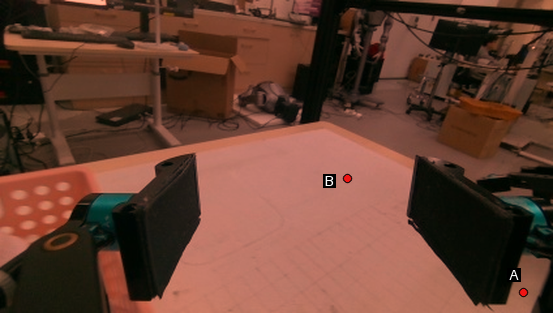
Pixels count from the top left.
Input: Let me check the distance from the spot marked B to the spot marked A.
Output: 26.4 centimeters
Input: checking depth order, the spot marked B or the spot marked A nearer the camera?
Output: the spot marked A
